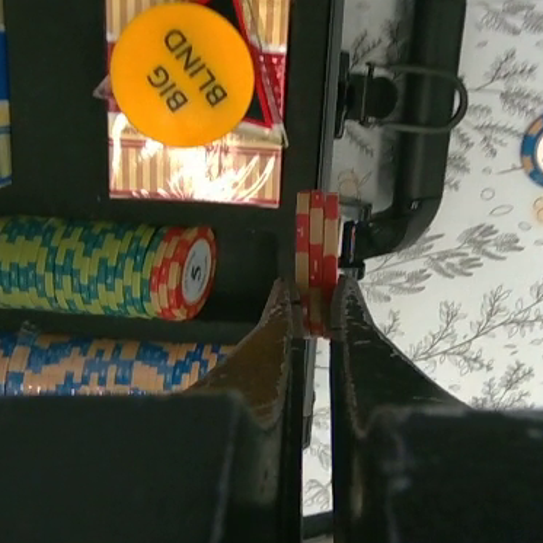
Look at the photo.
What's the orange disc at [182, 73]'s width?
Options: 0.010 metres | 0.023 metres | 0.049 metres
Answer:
0.049 metres
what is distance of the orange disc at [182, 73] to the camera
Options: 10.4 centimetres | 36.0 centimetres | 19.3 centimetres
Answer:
19.3 centimetres
